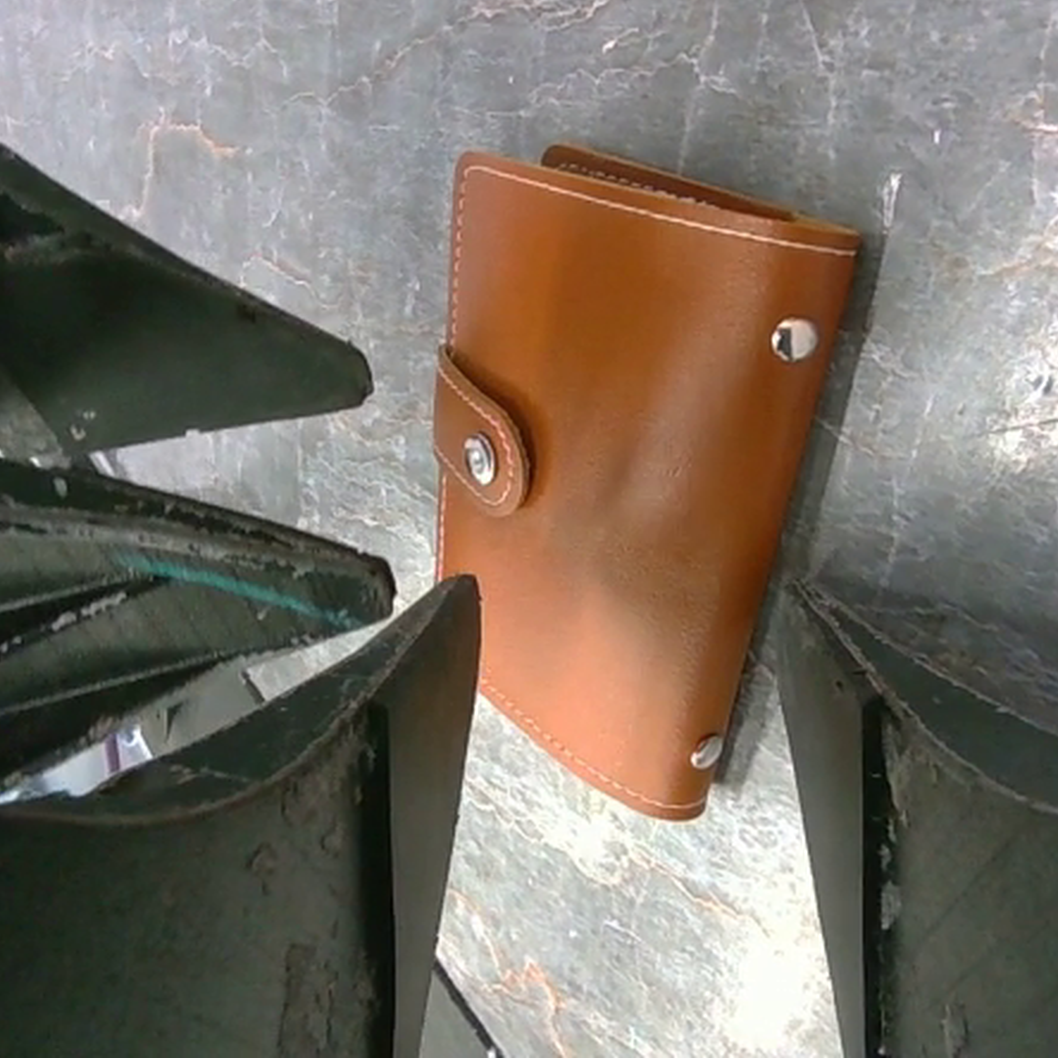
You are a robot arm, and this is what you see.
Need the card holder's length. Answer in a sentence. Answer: It measures roughly 108 millimetres.
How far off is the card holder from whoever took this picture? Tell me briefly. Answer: Around 142 millimetres.
